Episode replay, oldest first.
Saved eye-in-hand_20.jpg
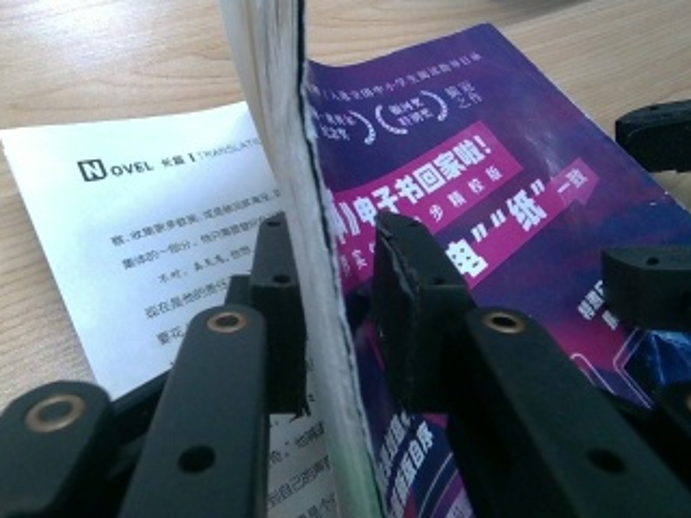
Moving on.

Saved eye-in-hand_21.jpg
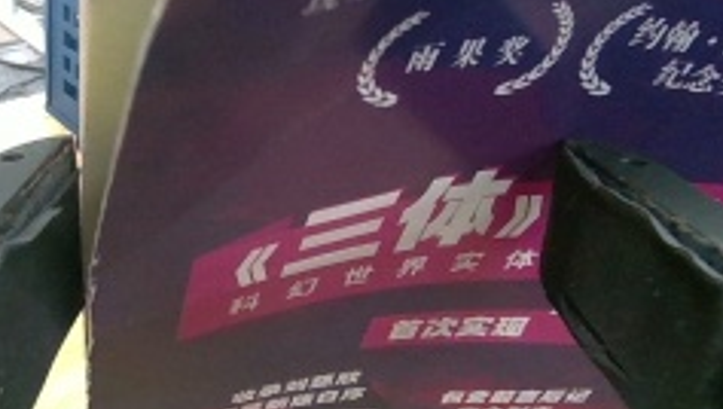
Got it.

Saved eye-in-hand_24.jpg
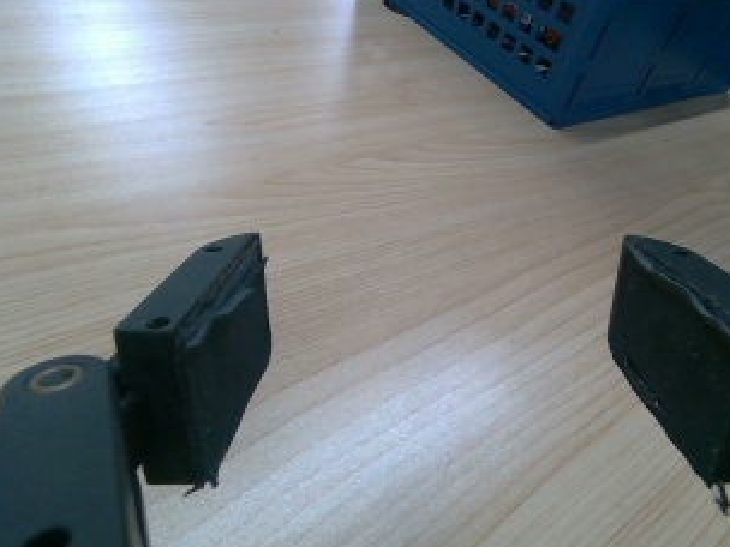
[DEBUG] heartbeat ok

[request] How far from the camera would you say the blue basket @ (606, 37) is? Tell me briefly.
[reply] Maybe 30.5 centimetres.
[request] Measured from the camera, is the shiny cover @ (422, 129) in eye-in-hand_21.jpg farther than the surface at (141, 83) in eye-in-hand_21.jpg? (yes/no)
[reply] yes
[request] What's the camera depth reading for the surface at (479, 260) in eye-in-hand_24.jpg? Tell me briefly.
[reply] 24.1 centimetres from the camera.
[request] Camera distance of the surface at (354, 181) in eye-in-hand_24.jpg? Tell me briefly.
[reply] About 26.8 centimetres from the camera.
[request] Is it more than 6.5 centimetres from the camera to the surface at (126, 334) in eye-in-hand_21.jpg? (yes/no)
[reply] yes
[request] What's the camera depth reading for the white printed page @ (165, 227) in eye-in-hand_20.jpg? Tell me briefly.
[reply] About 12.9 centimetres from the camera.
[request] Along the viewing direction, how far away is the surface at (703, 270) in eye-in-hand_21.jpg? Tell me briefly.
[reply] Around 7.7 centimetres.
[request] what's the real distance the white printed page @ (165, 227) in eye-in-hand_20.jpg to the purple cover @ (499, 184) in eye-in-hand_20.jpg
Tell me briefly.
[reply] Around 10.5 centimetres.
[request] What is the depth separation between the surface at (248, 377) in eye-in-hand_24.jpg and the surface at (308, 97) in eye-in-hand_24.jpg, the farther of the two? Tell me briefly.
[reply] It's 22.1 centimetres farther away.
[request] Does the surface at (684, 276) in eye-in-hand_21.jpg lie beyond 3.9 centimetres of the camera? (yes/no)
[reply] yes
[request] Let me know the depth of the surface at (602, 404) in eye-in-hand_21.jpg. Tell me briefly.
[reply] Around 15.2 centimetres.
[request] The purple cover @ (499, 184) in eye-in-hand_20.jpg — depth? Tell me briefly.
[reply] About 15.5 centimetres from the camera.
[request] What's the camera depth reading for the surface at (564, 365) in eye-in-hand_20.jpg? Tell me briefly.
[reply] It's roughly 6.6 centimetres from the lens.
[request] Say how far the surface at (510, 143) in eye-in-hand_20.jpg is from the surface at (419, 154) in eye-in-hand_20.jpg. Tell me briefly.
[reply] My estimate is 3.6 centimetres.
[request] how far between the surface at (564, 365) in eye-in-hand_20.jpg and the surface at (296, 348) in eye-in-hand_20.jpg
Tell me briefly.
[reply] It's about 4.1 centimetres.
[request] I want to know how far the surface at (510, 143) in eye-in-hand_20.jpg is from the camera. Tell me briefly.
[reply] Close to 16.6 centimetres.
